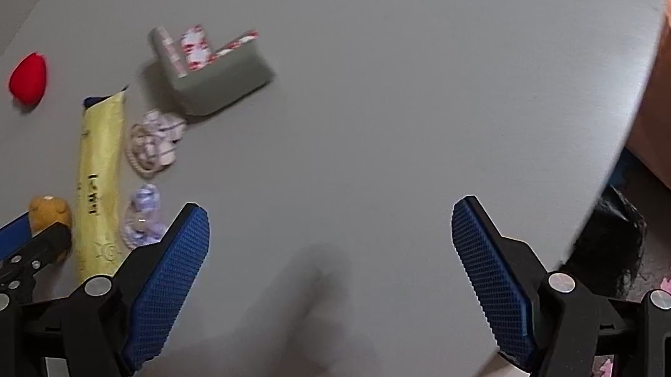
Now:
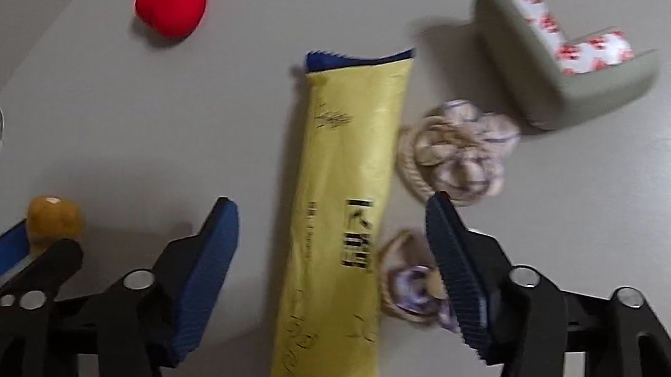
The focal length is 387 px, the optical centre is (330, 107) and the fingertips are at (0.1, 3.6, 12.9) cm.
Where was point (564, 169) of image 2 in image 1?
[221, 139]
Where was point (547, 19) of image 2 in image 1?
[202, 41]
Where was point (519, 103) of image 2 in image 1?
[178, 102]
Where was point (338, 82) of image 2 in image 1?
[88, 113]
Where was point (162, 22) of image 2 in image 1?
[22, 95]
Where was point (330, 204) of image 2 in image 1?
[84, 181]
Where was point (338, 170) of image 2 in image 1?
[86, 161]
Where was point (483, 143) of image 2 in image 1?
[156, 132]
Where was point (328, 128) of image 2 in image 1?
[84, 139]
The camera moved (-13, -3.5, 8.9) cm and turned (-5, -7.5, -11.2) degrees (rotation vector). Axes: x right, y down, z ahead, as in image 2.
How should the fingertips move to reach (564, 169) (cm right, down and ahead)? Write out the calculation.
In image 1: (221, 139)
Lens distortion: too large to triangulate
Estimated depth: about 13.4 cm
Right of the camera: about 9.5 cm
Down from the camera: about 2.5 cm
From the fingertips = (right, down, depth) - fingertips = (9.5, 2.5, 13.4) - (0.1, 3.6, 12.9) = (9.4, -1.1, 0.5) cm
If I closed now, would that point be between the fingertips? no
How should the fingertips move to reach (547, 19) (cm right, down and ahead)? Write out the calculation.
In image 1: (202, 41)
Lens distortion: too large to triangulate
Estimated depth: about 14.2 cm
Right of the camera: about 9.2 cm
Down from the camera: about -3.7 cm
From the fingertips = (right, down, depth) - fingertips = (9.2, -3.7, 14.2) - (0.1, 3.6, 12.9) = (9.1, -7.3, 1.3) cm
If I closed now, would that point be between the fingertips? no
